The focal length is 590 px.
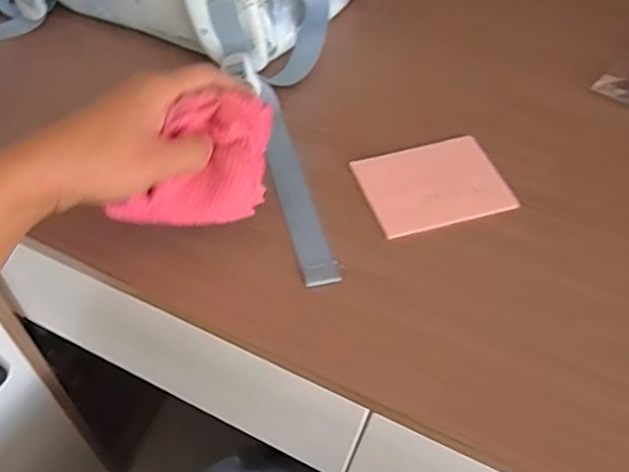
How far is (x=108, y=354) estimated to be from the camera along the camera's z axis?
60.2cm

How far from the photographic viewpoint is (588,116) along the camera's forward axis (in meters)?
0.526

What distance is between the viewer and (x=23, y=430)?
657 millimetres

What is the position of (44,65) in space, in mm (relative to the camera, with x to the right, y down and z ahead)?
(-273, -170, 582)

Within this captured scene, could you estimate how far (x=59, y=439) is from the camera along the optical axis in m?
0.730

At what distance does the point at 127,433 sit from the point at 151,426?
80 mm

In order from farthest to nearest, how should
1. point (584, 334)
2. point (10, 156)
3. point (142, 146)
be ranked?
point (584, 334)
point (142, 146)
point (10, 156)

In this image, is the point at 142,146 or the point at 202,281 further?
the point at 202,281

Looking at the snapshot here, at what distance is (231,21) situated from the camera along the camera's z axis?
0.486 m

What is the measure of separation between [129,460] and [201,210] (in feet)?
2.879

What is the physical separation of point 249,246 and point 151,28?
253mm

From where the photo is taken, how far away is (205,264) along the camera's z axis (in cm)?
42.2

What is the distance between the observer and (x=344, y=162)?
18.86 inches

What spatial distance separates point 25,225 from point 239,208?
0.130 m

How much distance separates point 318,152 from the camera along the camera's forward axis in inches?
19.00

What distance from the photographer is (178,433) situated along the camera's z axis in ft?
3.564

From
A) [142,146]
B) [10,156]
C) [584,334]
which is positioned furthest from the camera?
[584,334]

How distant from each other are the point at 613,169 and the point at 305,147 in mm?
231

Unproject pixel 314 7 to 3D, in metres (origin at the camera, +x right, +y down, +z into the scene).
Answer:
(-0.004, -0.175, 0.489)

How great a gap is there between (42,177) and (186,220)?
0.326 ft

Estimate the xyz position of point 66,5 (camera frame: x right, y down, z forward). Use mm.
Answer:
(-242, -220, 566)

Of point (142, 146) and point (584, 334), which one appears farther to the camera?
point (584, 334)
